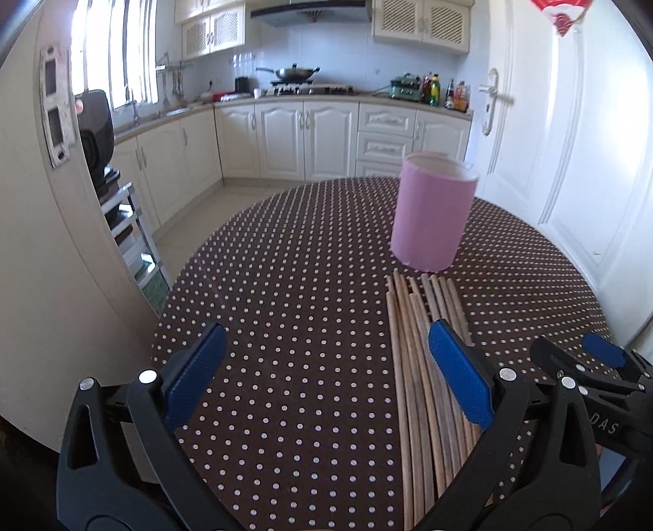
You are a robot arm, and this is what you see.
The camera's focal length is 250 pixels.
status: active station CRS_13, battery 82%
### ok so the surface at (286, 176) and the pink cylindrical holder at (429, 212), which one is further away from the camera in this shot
The surface at (286, 176).

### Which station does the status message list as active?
The active station is CRS_13.

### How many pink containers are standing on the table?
There is one pink container on the table.

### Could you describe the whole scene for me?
A round table with a brown, white-dotted covering stands in a kitchen, with a bundle of thin wooden sticks and a pink container on it. Behind it are white cabinets, a countertop with a stove and bottles, and a bright window on the left. Black gripper jaws with blue pads reach in from the bottom of the view.

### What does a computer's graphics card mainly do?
A graphics card mainly processes and renders the images shown on a display.

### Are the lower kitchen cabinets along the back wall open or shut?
The lower cabinets along the back wall are shut.

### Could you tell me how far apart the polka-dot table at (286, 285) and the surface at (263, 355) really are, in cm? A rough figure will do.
8 centimetres.

